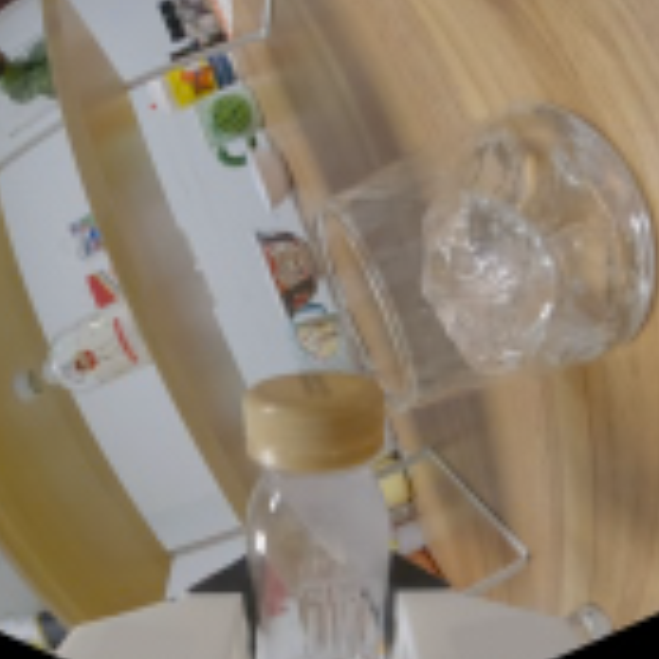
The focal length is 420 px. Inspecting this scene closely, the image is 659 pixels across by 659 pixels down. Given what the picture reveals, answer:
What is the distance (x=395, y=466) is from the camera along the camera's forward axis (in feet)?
1.394

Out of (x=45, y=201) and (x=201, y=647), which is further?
(x=45, y=201)

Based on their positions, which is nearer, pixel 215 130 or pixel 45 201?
pixel 215 130

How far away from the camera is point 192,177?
186.5cm

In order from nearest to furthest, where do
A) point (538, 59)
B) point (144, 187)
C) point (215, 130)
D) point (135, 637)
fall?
point (135, 637) → point (538, 59) → point (144, 187) → point (215, 130)

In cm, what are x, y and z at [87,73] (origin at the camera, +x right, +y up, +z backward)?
(-14.2, 15.9, -18.1)

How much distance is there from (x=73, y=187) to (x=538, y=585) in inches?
91.20

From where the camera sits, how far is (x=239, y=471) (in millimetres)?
201

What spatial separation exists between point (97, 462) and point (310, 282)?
14.59 inches

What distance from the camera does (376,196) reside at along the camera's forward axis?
9.5cm

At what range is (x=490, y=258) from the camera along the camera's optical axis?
0.087 meters

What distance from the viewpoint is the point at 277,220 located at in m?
1.971

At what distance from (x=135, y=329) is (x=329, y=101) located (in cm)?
22.2

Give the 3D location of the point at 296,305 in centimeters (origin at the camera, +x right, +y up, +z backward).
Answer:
(-4.6, 3.4, -58.3)

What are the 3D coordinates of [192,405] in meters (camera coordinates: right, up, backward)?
(-0.063, -0.035, -0.181)

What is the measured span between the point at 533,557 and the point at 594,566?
0.295 ft

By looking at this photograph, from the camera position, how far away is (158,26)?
1.680m

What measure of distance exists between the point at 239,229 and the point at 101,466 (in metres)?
1.728

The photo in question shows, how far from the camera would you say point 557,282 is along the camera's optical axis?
87 mm

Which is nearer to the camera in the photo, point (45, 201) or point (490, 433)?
point (490, 433)

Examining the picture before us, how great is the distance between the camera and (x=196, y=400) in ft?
0.595

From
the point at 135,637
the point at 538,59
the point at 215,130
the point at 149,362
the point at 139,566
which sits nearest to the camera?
the point at 135,637

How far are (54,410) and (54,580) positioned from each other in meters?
0.160
